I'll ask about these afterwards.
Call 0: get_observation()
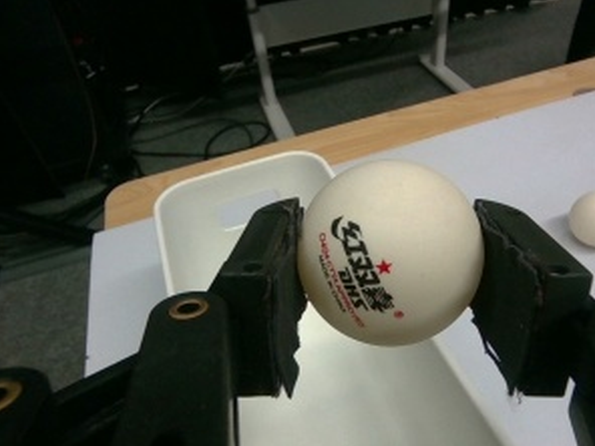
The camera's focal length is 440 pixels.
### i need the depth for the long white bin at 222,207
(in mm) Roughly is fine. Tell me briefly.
276 mm, roughly.

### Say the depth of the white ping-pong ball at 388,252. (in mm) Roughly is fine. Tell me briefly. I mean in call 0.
Looks like 79 mm.

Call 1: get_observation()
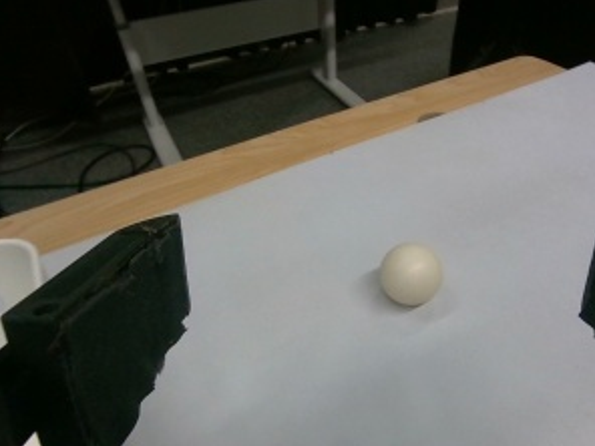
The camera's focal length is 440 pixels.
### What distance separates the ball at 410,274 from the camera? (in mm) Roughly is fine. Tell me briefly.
The camera is 260 mm from the ball at 410,274.

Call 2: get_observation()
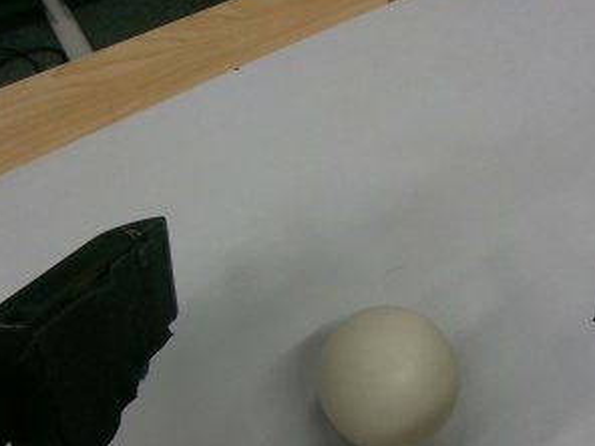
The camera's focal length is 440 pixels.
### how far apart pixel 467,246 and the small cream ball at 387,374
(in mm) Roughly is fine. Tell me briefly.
78 mm

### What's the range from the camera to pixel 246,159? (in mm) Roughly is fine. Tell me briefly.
Pixel 246,159 sits about 200 mm away.

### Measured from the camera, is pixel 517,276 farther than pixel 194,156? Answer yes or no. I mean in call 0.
No

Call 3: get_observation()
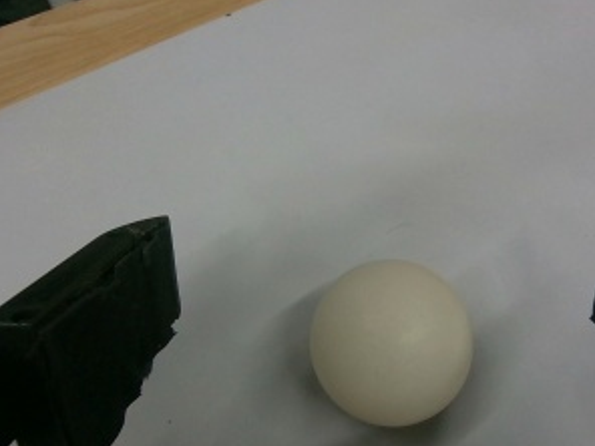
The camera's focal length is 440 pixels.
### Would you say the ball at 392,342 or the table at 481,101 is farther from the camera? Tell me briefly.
The table is further away.

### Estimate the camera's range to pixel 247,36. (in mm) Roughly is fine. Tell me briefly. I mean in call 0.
I'd estimate 1949 mm.

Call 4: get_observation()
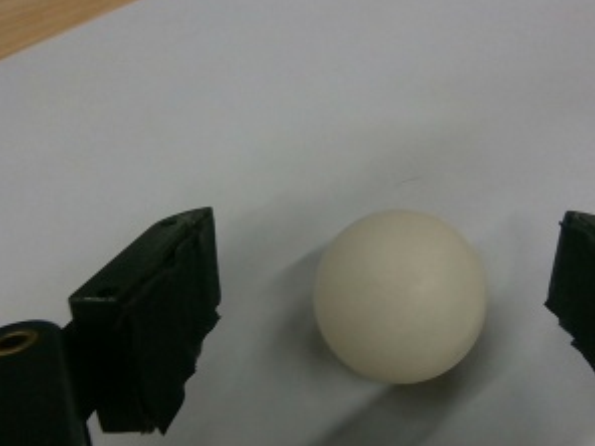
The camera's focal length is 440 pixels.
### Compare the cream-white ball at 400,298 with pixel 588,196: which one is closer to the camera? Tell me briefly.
The cream-white ball at 400,298 is closer to the camera.

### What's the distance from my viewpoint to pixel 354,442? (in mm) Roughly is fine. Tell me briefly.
I'd estimate 104 mm.

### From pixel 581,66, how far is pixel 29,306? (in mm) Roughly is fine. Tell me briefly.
My estimate is 200 mm.

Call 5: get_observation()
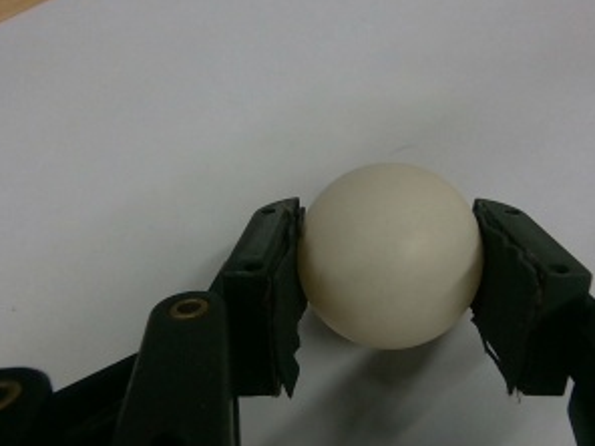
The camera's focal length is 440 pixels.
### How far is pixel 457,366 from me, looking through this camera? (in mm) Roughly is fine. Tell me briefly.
The depth is 103 mm.

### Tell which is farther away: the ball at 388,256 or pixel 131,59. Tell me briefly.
Pixel 131,59 sits farther back.

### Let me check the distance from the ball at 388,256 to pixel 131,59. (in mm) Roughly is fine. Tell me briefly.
The distance is about 135 mm.

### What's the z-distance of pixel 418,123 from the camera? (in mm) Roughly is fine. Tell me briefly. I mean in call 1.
Pixel 418,123 sits about 450 mm away.

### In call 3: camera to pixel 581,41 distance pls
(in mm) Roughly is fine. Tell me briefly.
The camera is 187 mm from pixel 581,41.

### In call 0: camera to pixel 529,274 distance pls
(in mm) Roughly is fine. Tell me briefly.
The camera is 68 mm from pixel 529,274.

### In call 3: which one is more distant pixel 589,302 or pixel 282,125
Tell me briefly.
Pixel 282,125 is farther.

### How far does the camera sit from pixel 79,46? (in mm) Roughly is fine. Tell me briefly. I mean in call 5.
I'd say 169 mm.

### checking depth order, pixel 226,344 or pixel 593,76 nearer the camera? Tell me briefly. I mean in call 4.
The closer one is pixel 226,344.

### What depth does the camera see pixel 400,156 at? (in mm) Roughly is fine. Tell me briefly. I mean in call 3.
Roughly 161 mm.

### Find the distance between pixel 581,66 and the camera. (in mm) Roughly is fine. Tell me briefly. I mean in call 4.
I'd estimate 152 mm.

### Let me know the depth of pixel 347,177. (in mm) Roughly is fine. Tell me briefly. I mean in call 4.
Close to 140 mm.

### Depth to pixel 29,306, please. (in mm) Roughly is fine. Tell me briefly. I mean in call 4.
I'd estimate 132 mm.

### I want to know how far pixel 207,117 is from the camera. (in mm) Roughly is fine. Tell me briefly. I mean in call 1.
I'd say 1778 mm.

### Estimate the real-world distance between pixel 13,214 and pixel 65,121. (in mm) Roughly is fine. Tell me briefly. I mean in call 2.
It comes to 82 mm.

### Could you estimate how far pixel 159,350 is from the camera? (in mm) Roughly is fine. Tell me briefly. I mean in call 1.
82 mm from the camera.

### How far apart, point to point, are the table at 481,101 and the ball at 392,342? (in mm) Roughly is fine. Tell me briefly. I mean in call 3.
roughly 125 mm

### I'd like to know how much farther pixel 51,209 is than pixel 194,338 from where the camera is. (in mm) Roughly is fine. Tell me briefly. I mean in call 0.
The gap is 1353 mm.

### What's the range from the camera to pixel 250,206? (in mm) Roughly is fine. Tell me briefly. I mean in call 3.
Around 155 mm.

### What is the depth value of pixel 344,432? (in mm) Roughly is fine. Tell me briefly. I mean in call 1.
It's 226 mm away.

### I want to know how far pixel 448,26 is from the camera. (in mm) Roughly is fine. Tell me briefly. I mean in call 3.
It's roughly 199 mm from the lens.

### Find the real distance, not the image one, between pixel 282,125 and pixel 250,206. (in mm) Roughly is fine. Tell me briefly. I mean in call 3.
39 mm or so.

